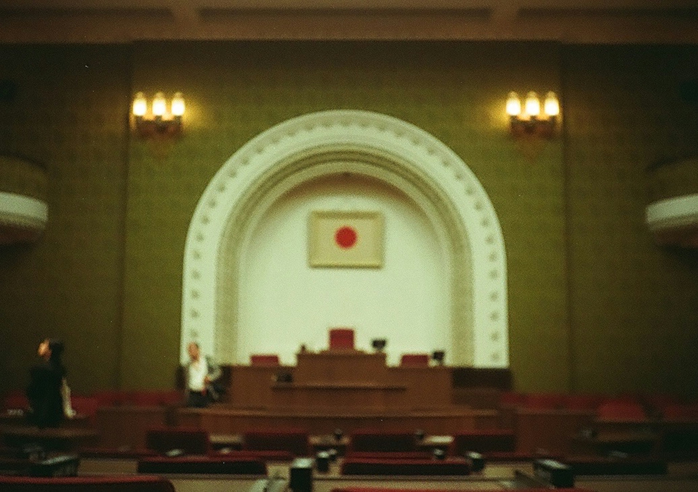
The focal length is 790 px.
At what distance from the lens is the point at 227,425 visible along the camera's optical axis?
935 centimetres

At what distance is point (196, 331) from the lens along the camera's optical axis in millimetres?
12703

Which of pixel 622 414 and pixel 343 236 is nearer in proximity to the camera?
pixel 622 414

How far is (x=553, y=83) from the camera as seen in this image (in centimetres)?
1327

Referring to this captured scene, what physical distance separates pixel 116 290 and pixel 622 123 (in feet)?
29.2

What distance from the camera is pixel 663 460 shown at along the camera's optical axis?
5066 mm

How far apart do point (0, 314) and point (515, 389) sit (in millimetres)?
8486

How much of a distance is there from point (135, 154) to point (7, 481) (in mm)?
11082

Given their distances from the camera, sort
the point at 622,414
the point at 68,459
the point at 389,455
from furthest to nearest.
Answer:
the point at 622,414 > the point at 389,455 > the point at 68,459

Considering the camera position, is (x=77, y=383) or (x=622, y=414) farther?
(x=77, y=383)

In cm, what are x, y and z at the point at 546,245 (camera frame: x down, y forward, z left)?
(-1, 1295, -325)

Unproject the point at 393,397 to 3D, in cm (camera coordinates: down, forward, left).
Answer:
(191, 989, -56)

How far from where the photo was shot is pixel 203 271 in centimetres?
1291

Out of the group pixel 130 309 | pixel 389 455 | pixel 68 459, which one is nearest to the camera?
pixel 68 459

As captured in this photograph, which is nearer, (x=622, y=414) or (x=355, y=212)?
(x=622, y=414)

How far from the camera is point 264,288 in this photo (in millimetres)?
13867

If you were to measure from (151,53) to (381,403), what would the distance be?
736 centimetres

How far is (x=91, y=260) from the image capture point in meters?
13.1

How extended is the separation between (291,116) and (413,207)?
2.72 meters

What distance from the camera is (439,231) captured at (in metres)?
13.5

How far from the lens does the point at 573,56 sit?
13508 mm

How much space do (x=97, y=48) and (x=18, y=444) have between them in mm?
8625

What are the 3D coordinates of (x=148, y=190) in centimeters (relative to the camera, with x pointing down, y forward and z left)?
(-93, 1306, 333)
